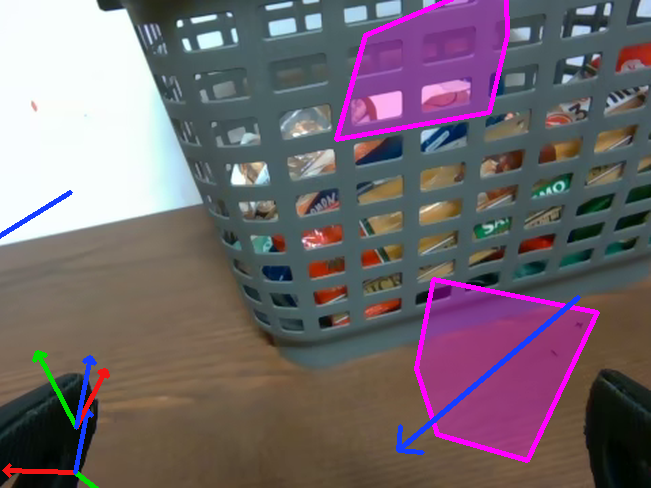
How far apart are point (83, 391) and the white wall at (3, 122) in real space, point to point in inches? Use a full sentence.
The straight-line distance between point (83, 391) and the white wall at (3, 122) is 22.6 inches.
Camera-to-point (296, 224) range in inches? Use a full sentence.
The depth at point (296, 224) is 9.6 inches.
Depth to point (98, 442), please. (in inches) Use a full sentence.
The range from the camera to point (98, 442) is 11.4 inches.
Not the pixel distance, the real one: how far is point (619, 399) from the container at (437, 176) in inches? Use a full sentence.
Between point (619, 399) and the container at (437, 176), the distance is 7.5 inches.
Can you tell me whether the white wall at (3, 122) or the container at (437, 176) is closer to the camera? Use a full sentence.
Of the two, the white wall at (3, 122) and the container at (437, 176), the one nearest the camera is the container.
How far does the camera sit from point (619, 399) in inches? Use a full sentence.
Looking through the camera, point (619, 399) is about 3.0 inches away.
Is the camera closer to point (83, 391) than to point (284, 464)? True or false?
True.
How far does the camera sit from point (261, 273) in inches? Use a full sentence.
Looking through the camera, point (261, 273) is about 10.5 inches away.
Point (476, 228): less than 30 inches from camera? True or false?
True.
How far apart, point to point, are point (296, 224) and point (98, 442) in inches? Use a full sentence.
Between point (296, 224) and point (98, 442), the distance is 8.1 inches.
